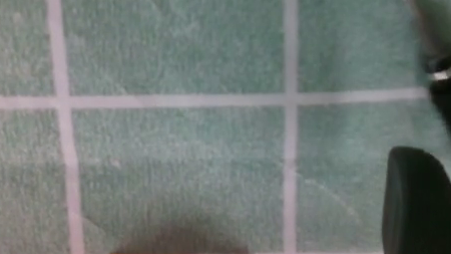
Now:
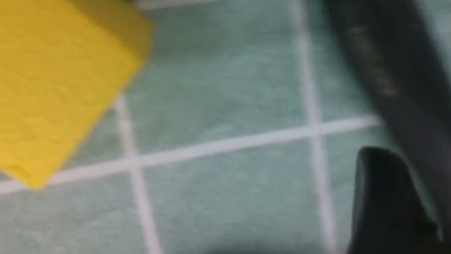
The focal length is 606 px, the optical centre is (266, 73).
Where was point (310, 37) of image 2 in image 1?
out of view
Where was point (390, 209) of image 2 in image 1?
on the gripper
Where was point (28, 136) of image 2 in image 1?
out of view
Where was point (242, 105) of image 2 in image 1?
out of view
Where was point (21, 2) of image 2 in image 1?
out of view
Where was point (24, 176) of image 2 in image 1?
out of view
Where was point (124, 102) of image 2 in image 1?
out of view
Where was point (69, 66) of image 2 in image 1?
out of view
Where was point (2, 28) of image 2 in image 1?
out of view
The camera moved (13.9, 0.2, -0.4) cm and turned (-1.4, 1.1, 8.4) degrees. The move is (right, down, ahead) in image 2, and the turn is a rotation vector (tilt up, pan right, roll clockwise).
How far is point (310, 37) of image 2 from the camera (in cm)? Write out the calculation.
Same point in image 1: out of view, so can't triangulate
Depth by eye ~ 15.1 cm
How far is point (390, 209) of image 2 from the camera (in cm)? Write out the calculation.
Same point in image 1: it moves with the camera, so can't triangulate
Depth by eye ~ 8.6 cm
